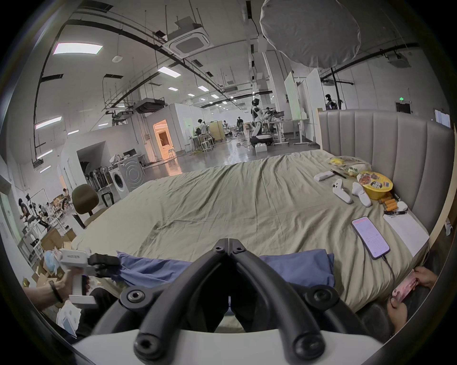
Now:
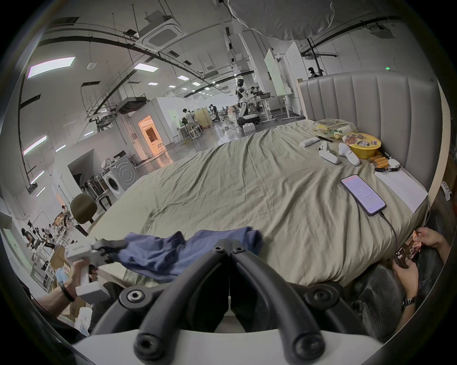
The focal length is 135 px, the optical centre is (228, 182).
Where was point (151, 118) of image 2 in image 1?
[166, 122]
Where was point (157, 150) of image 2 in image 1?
[167, 155]
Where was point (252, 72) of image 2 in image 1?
[270, 92]
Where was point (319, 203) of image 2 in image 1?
[329, 244]
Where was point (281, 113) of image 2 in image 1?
[293, 137]
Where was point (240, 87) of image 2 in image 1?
[255, 106]
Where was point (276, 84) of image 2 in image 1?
[293, 108]
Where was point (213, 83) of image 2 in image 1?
[231, 98]
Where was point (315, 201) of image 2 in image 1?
[326, 242]
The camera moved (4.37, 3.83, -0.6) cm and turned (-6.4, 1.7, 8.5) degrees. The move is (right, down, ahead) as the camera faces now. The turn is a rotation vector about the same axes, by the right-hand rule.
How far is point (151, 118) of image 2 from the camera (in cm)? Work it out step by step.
In image 1: (166, 122)
Lens distortion: too large to triangulate
Depth by eye ≈ 607.8 cm
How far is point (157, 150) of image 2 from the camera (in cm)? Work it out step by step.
In image 1: (167, 155)
Lens distortion: too large to triangulate
Depth by eye ≈ 689.6 cm
